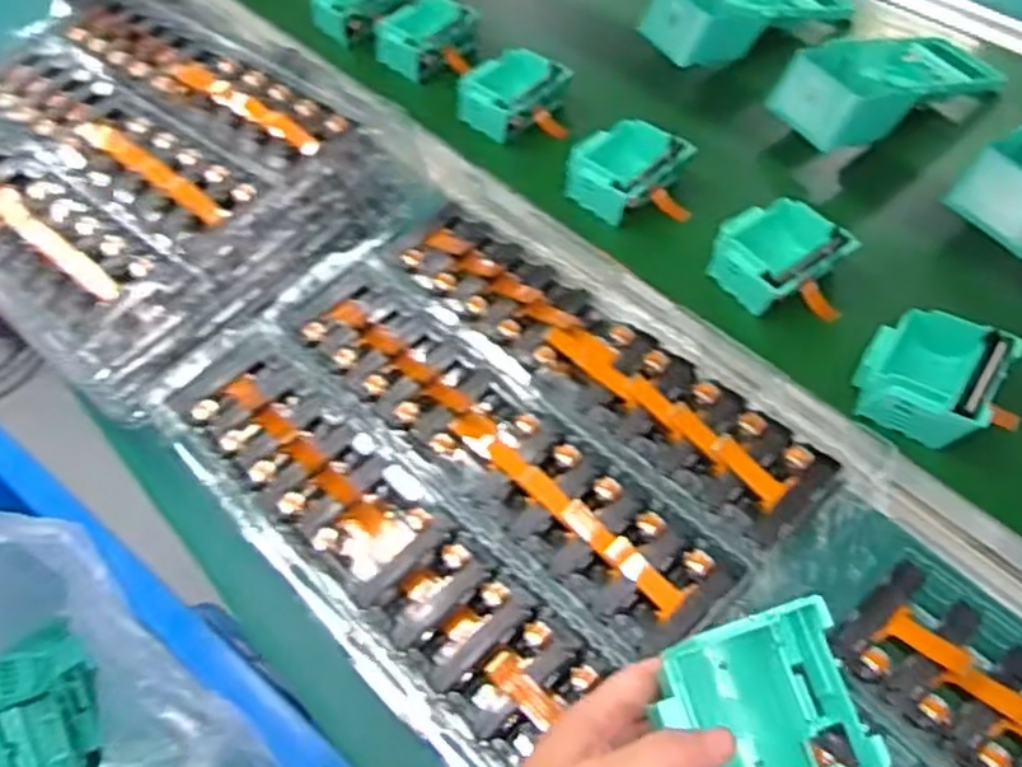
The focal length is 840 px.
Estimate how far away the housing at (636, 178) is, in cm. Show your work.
Edge pixels: (569, 153), (695, 153)
Physical size ≈ 9.7 cm
Apparent size = 695 − 569 = 126 px
Distance from the camera = focal length × physical size ÷ apparent size = 840 × 9.7 ÷ 126 = 64.7 cm
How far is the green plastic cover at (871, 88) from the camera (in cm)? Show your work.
Edge pixels: (776, 117), (974, 55)
Physical size ≈ 16.7 cm
Apparent size = √((974 − 776)² + (117 − 55)²) = 207 px
Distance from the camera = focal length × physical size ÷ apparent size = 840 × 16.7 ÷ 207 = 67.8 cm
